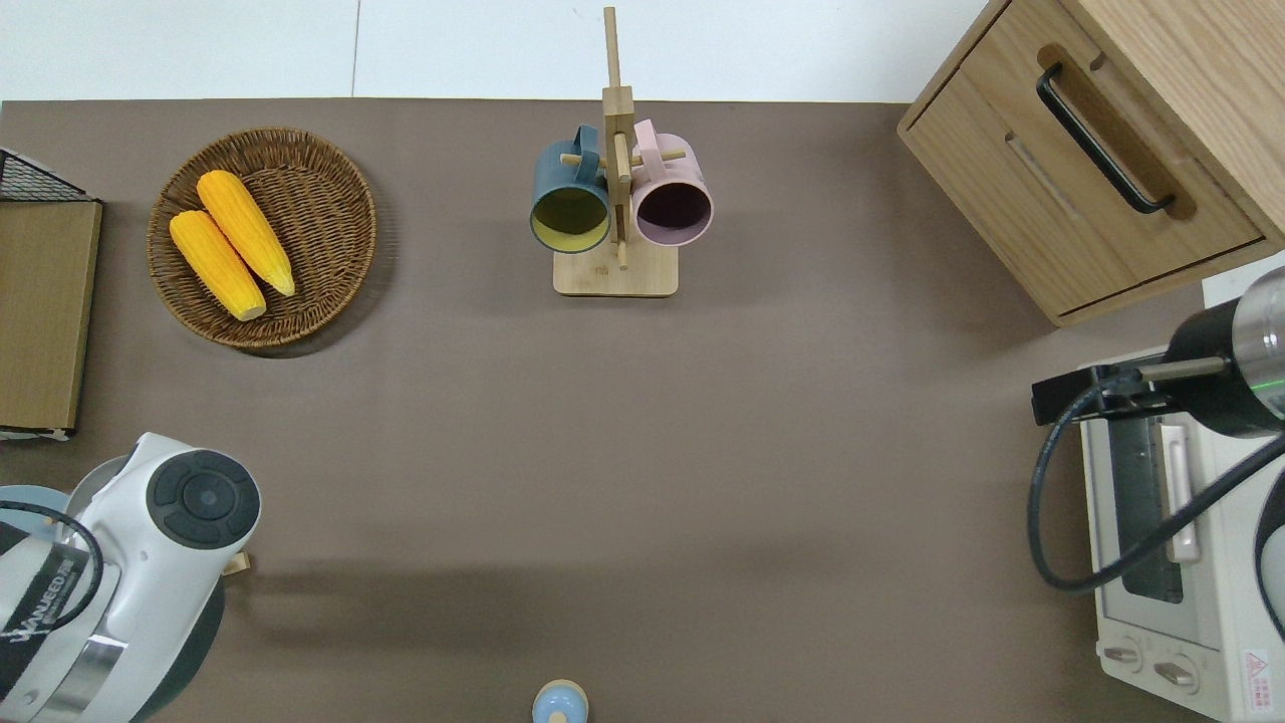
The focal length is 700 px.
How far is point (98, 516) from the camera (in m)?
0.46
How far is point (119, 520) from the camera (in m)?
0.44
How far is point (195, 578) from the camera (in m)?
0.44
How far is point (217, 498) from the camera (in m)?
0.46
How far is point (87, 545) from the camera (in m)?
0.48
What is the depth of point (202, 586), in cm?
44.9
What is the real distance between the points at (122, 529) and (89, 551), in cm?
8.1
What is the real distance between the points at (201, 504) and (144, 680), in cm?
10.6
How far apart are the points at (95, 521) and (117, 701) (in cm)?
11.8
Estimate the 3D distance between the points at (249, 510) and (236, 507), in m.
0.009
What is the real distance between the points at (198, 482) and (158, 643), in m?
0.10
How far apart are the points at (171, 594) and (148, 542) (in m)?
0.04
